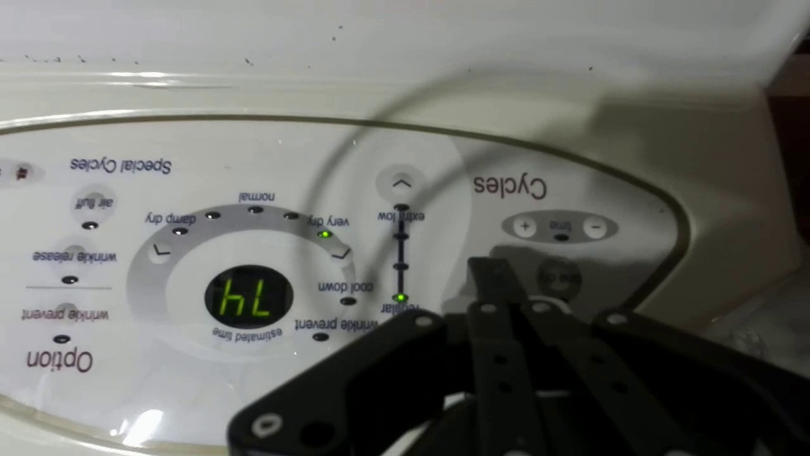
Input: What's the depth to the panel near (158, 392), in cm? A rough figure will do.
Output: 18 cm
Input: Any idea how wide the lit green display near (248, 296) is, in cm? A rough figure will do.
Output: 3 cm
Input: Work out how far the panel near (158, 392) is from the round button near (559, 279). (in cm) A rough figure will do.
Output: 16 cm
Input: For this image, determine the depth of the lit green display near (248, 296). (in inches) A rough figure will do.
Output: 7 in
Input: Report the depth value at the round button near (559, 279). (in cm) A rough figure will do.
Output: 19 cm
